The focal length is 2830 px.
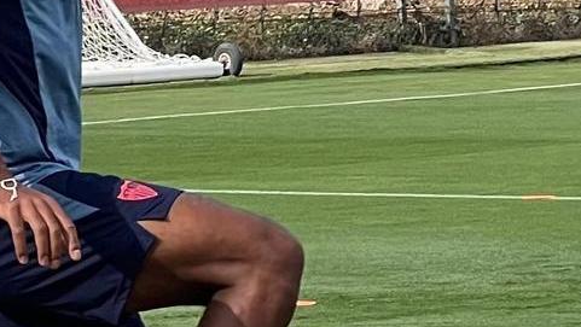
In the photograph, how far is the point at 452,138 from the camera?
57.6 feet

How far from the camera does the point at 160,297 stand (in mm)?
5208

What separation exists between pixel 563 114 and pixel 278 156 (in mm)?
2951

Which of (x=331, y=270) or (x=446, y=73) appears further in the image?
(x=446, y=73)

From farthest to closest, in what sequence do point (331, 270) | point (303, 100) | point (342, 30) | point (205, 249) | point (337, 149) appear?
1. point (342, 30)
2. point (303, 100)
3. point (337, 149)
4. point (331, 270)
5. point (205, 249)

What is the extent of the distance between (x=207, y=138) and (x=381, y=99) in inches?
115

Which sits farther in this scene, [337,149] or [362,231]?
[337,149]

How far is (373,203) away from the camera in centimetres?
1409

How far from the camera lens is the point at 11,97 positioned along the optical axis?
17.3ft

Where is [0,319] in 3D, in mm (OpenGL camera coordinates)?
(-548, -295, -5355)

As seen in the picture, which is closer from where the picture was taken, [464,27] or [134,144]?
[134,144]

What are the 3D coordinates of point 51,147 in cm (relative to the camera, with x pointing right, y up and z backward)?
(-45, 3, -532)

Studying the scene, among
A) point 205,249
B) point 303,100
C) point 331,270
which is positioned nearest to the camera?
point 205,249

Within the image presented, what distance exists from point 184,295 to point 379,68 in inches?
739

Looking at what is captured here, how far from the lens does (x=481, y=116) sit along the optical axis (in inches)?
751

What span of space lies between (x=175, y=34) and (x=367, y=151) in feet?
27.0

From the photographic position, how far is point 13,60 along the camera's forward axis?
17.3 feet

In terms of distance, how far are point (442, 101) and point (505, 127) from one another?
7.34 feet

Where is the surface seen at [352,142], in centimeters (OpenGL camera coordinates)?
(38, 13, -1753)

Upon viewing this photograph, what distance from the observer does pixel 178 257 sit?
16.9 feet

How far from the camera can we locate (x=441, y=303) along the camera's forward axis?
415 inches

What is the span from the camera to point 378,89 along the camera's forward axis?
21814 mm

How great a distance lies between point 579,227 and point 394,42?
42.8ft
